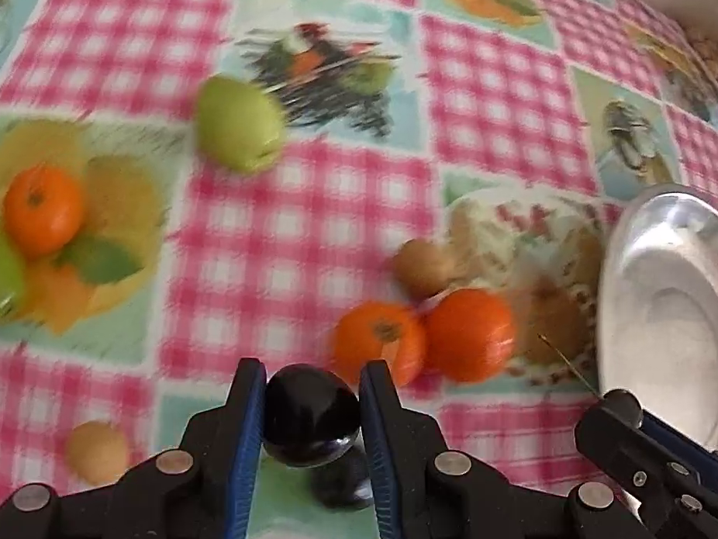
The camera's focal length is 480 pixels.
Would rotating the camera to the right push the green pear-shaped fruit at (240, 122) further from the centre of view? -> yes
If this camera image were flipped horizontally once, which side of the green pear-shaped fruit at (240, 122) would the smaller orange at (369, 332) be on: left or right? -> left
Suppose a laser rangefinder on the camera measures both. Which reflection returns later, the dark cherry at (308, 405) or the smaller orange at (369, 332)? -> the smaller orange
With two side-by-side cameras at this spot, which would have the bigger pixel offset between views: the dark cherry at (308, 405) or the green pear-shaped fruit at (240, 122)? -> the dark cherry
If the items were numbered upward starting from the bottom of the picture, which of the smaller orange at (369, 332) or the green pear-shaped fruit at (240, 122) gets the larger number? -> the green pear-shaped fruit
